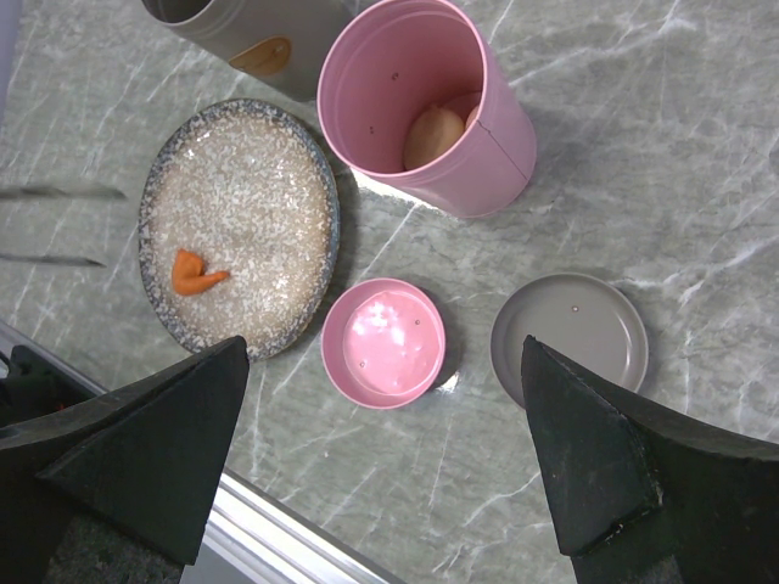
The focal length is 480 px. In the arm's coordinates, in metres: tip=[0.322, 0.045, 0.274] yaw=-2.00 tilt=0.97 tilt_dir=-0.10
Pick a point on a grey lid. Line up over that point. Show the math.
Grey lid: pixel (575, 313)
Spot straight below the gripper: (531, 318)
Offset right in the image ≈ 0.032 m
Offset up in the image ≈ 0.004 m
Image right, in the arm's axes = (cos(yaw), sin(yaw)) = (cos(-2.00), sin(-2.00)) = (-0.416, -0.909)
Image up, in the arm's axes = (-sin(yaw), cos(yaw)) = (0.909, -0.416)
Move = offset right · image right + offset up · image up = 0.032 · (-0.416, -0.909) + 0.004 · (0.909, -0.416) = (-0.010, -0.031) m
Target = tip + move = (0.322, 0.045) + (-0.010, -0.031) = (0.312, 0.014) m
Length of the move = √((-0.010)² + (-0.031)²) = 0.033 m
Lined up to begin with (within 0.02 m)? 0.033 ≥ 0.02, so no
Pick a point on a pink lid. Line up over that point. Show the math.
Pink lid: pixel (382, 333)
Spot straight below the gripper: (531, 318)
Offset right in the image ≈ -0.132 m
Offset up in the image ≈ -0.017 m
Image right, in the arm's axes = (cos(yaw), sin(yaw)) = (cos(-2.00), sin(-2.00)) = (-0.416, -0.909)
Image up, in the arm's axes = (-sin(yaw), cos(yaw)) = (0.909, -0.416)
Move = offset right · image right + offset up · image up = -0.132 · (-0.416, -0.909) + (-0.017) · (0.909, -0.416) = (0.039, 0.127) m
Target = tip + move = (0.322, 0.045) + (0.039, 0.127) = (0.361, 0.172) m
Length of the move = √(0.039² + 0.127²) = 0.133 m
Lined up to begin with (within 0.02 m)? 0.133 ≥ 0.02, so no
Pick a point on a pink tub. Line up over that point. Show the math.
Pink tub: pixel (409, 55)
Spot straight below the gripper: (531, 318)
Offset right in the image ≈ -0.063 m
Offset up in the image ≈ 0.180 m
Image right, in the arm's axes = (cos(yaw), sin(yaw)) = (cos(-2.00), sin(-2.00)) = (-0.416, -0.909)
Image up, in the arm's axes = (-sin(yaw), cos(yaw)) = (0.909, -0.416)
Move = offset right · image right + offset up · image up = -0.063 · (-0.416, -0.909) + 0.180 · (0.909, -0.416) = (0.190, -0.018) m
Target = tip + move = (0.322, 0.045) + (0.190, -0.018) = (0.512, 0.027) m
Length of the move = √(0.190² + (-0.018)²) = 0.191 m
Lined up to begin with (within 0.02 m)? 0.191 ≥ 0.02, so no
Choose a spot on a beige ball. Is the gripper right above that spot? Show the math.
Beige ball: pixel (440, 127)
Spot straight below the gripper: (531, 318)
Offset right in the image ≈ -0.062 m
Offset up in the image ≈ 0.148 m
Image right, in the arm's axes = (cos(yaw), sin(yaw)) = (cos(-2.00), sin(-2.00)) = (-0.416, -0.909)
Image up, in the arm's axes = (-sin(yaw), cos(yaw)) = (0.909, -0.416)
Move = offset right · image right + offset up · image up = -0.062 · (-0.416, -0.909) + 0.148 · (0.909, -0.416) = (0.160, -0.005) m
Target = tip + move = (0.322, 0.045) + (0.160, -0.005) = (0.482, 0.040) m
Length of the move = √(0.160² + (-0.005)²) = 0.160 m
Lined up (within 0.02 m)? 0.160 ≥ 0.02, so no
